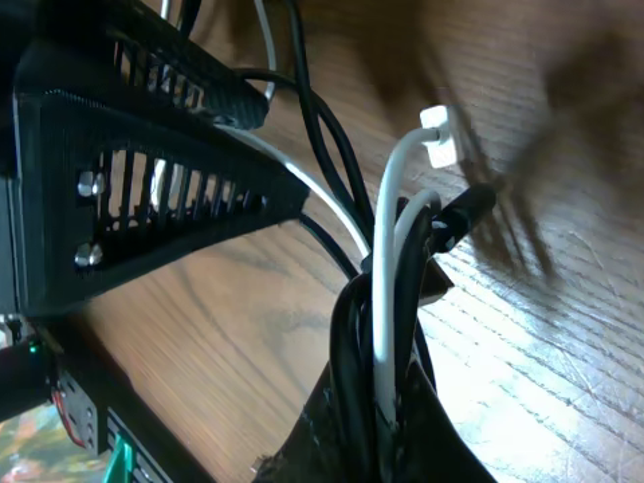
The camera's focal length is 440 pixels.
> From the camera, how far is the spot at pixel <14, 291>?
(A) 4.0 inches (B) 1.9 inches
A
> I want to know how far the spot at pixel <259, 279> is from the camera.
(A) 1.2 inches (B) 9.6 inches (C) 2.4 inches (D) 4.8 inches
B
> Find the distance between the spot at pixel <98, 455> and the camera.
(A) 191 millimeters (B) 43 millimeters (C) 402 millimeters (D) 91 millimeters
C
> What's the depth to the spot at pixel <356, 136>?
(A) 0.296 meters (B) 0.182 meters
B
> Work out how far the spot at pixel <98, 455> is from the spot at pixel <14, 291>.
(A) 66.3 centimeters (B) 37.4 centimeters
B
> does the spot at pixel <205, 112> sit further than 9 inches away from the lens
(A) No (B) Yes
A
